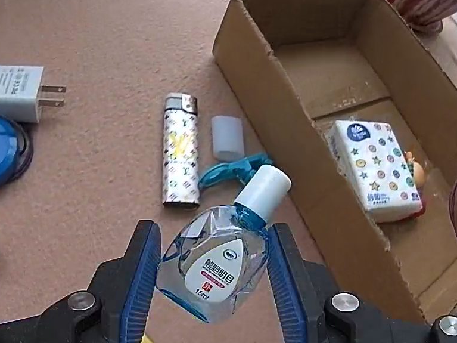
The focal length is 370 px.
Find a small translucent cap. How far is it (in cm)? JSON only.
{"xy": [228, 137], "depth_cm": 24.7}
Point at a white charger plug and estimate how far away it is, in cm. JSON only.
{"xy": [9, 92], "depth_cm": 20.5}
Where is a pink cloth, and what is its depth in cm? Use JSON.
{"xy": [91, 15], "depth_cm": 29.0}
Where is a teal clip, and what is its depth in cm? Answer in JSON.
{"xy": [228, 172], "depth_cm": 23.8}
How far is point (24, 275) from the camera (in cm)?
17.7
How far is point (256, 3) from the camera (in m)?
0.27
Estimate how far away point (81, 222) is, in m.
0.20
